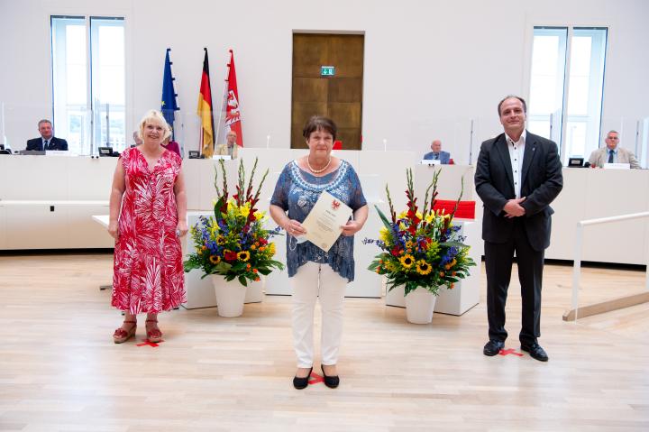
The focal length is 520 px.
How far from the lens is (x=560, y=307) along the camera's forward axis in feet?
15.3

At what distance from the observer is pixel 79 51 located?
953cm

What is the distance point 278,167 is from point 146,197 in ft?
8.79

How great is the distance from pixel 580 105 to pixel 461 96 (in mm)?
2386

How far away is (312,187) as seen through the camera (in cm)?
263

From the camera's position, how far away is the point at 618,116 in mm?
9258

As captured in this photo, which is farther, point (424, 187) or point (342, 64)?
point (342, 64)

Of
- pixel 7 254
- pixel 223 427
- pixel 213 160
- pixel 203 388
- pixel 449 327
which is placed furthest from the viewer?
pixel 213 160

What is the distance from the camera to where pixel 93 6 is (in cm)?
913

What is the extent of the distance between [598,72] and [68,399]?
398 inches

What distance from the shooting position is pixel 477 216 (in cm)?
721

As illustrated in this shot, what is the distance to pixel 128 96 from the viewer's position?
30.4 feet

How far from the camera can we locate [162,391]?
266 cm

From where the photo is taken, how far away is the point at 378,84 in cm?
923

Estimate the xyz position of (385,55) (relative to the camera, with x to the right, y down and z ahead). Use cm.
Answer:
(107, -282, 918)

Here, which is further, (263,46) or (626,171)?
(263,46)

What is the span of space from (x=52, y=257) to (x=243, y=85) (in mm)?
4409

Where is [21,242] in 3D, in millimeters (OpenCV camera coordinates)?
(-3763, 324, 6480)

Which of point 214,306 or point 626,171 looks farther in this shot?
point 626,171

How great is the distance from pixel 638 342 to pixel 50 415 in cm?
370

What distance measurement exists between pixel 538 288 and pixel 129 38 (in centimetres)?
832

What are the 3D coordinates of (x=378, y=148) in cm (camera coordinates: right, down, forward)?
(96, -121, 936)

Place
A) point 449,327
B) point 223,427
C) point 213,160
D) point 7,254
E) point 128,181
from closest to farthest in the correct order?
point 223,427 < point 128,181 < point 449,327 < point 7,254 < point 213,160
